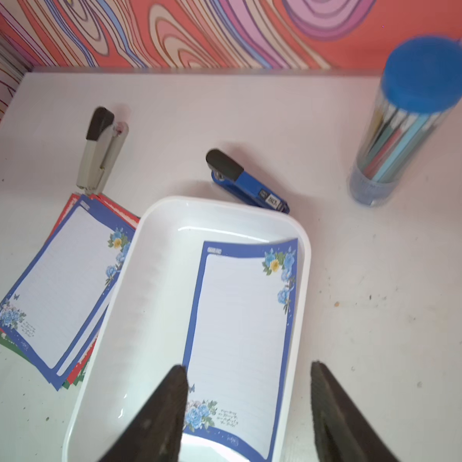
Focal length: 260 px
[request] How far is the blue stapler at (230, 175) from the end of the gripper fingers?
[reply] 33.6 centimetres.
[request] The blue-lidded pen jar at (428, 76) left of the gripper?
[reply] No.
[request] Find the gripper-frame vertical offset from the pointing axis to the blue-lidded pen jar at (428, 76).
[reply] Up: 10.0 centimetres.
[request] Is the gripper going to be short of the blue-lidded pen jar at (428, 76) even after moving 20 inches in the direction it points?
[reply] No.
